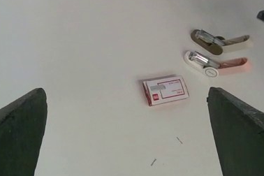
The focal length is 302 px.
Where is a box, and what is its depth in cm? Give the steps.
Location: (165, 91)
Edges: (162, 77), (168, 102)
Size in the image = √((168 − 162)² + (102 − 77)²) = 26 px
True size ≈ 4.2 cm
Depth = focal length × true size / size in the image = 302 × 4.2 / 26 = 48.8 cm
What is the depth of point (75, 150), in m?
0.40
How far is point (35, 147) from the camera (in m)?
0.13
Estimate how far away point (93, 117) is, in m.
0.43
